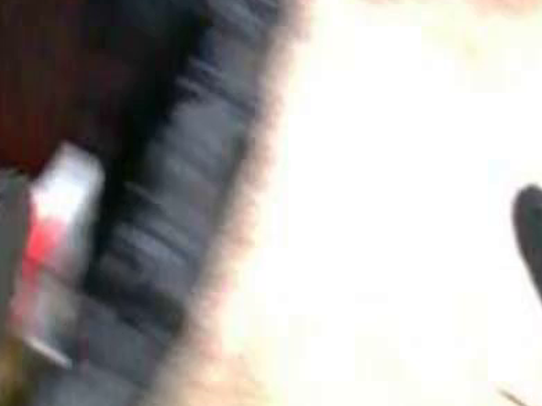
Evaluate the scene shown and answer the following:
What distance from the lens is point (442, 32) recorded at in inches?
30.61

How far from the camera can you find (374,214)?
0.606 meters

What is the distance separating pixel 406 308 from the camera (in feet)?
1.816

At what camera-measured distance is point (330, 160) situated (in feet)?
2.079

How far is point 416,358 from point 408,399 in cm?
3.1

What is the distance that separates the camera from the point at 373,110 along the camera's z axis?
68.4cm

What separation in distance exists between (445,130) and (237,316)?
284 millimetres

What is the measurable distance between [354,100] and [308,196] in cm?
12.1

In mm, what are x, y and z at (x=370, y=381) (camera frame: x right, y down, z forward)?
(74, 101, 509)

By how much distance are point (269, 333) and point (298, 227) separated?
0.090 m

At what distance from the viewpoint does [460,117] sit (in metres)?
0.700

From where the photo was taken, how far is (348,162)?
636mm

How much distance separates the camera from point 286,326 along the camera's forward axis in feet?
1.718

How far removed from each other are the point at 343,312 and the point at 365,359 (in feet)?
0.116

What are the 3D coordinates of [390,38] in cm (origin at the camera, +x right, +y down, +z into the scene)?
(12.9, -13.5, 75.4)

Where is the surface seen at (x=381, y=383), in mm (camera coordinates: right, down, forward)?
(82, 102, 511)

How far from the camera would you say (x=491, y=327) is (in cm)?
55.8
